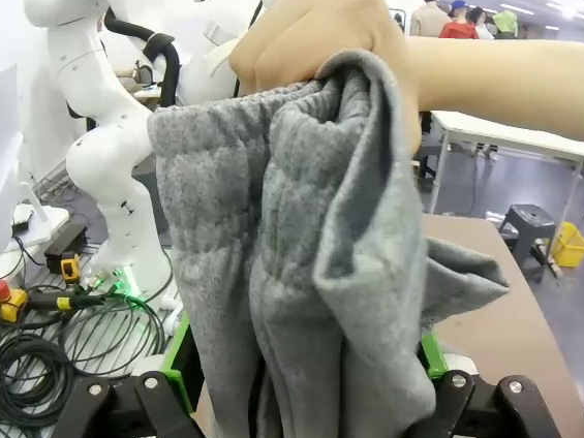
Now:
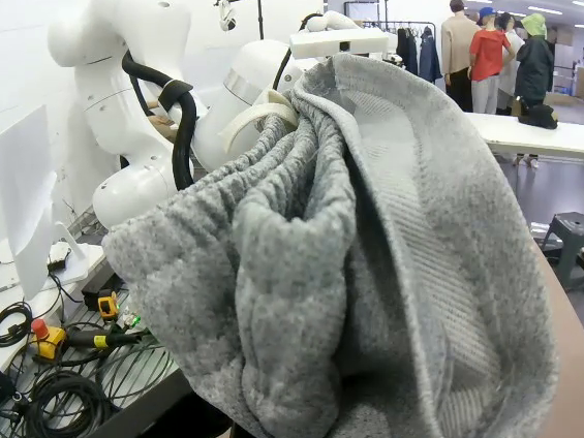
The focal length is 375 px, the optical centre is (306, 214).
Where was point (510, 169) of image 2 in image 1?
[468, 159]
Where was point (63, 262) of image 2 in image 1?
[26, 224]
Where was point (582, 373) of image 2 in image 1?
[539, 347]
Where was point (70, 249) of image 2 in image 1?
[33, 211]
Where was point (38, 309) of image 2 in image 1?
[1, 270]
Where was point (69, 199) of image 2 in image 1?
[29, 165]
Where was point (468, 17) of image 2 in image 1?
[440, 8]
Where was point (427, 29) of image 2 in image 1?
[397, 16]
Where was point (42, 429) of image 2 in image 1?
[5, 394]
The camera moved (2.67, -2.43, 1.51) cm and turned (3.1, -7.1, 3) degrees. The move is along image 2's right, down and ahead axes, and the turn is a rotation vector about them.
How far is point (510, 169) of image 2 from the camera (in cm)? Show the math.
In image 1: (468, 159)
Lens distortion: too large to triangulate
Depth ≈ 357.4 cm
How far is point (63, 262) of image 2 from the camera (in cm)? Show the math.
In image 1: (26, 224)
Lens distortion: too large to triangulate
Depth ≈ 90.1 cm
